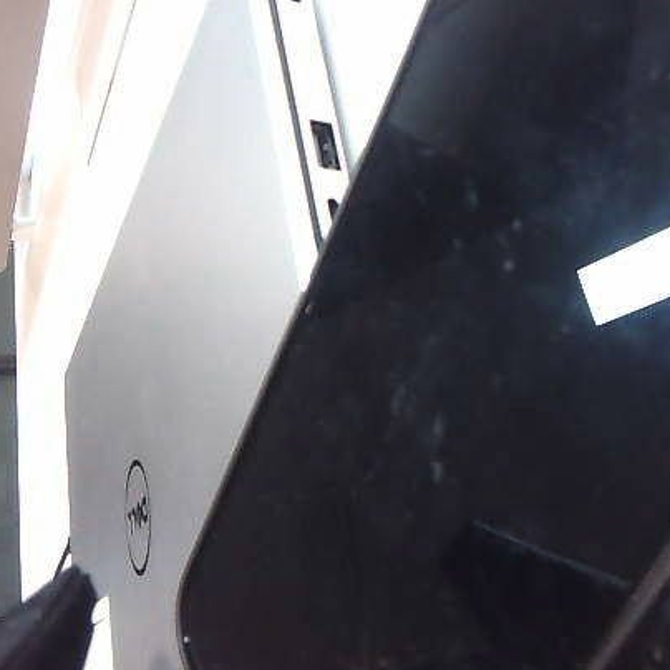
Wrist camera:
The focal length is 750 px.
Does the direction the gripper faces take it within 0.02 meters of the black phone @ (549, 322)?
No
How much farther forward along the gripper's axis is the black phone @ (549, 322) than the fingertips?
0.014 meters
